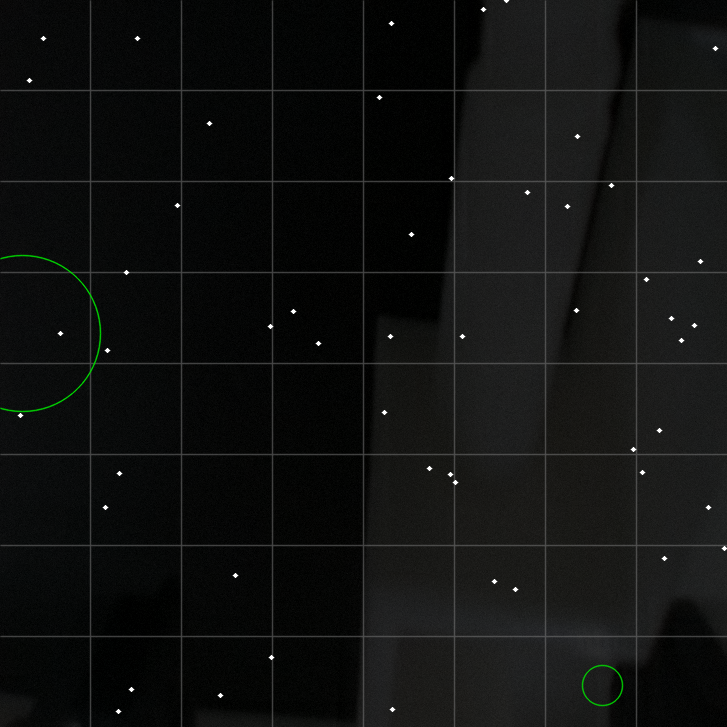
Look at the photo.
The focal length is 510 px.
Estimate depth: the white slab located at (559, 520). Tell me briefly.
0.069 m from the camera.
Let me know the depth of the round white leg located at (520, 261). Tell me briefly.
Looks like 0.057 m.
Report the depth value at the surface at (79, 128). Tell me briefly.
About 0.074 m.
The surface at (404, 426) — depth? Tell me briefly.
Approximately 0.075 m.
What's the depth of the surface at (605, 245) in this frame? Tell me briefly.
Close to 0.070 m.
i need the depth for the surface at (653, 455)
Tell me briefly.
0.061 m from the camera.
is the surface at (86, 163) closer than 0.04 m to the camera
no
